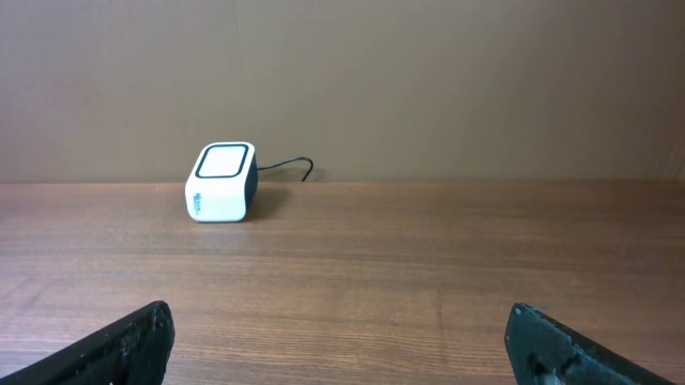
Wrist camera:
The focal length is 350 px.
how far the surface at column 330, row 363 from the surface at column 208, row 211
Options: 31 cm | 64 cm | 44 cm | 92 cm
31 cm
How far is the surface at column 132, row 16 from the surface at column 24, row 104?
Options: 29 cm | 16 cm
29 cm
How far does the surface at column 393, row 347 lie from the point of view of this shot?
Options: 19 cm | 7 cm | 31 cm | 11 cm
31 cm
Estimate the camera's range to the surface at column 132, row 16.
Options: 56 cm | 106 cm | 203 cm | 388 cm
56 cm
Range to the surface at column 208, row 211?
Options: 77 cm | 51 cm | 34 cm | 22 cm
51 cm
